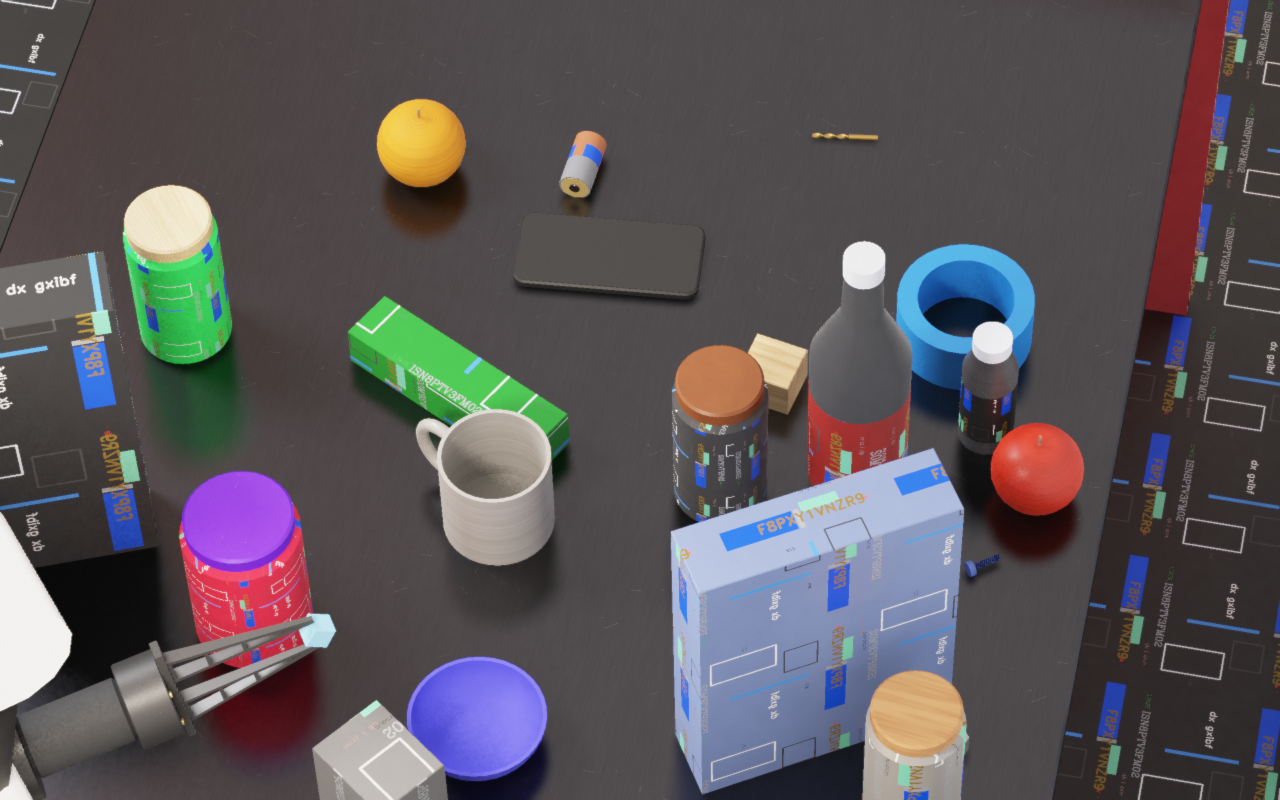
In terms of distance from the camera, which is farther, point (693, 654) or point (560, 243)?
point (560, 243)

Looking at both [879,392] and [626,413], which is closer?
[879,392]

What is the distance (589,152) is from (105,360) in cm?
54.7

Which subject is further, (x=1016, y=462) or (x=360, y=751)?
(x=1016, y=462)

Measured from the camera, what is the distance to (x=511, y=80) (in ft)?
12.035

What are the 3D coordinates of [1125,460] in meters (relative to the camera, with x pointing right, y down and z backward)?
(0.498, 0.062, -4.544)

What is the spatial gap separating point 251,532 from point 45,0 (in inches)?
72.06

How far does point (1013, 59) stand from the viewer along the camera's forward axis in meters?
3.671

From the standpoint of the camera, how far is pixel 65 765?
3125 millimetres

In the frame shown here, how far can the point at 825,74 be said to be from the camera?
144.31 inches

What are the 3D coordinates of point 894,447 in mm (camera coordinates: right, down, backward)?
(190, 36, -3314)

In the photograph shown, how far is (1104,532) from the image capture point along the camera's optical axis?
4.492 meters

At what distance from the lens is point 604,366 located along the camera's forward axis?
11.462ft

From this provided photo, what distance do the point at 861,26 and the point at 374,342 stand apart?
1.733ft

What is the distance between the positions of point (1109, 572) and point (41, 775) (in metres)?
1.614

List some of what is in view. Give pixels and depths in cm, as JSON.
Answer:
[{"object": "jar", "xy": [177, 274], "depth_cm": 340.3}, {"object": "block", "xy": [780, 370], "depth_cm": 344.5}]

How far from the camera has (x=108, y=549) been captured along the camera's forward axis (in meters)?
3.390

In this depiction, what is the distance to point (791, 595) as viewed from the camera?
3089 millimetres
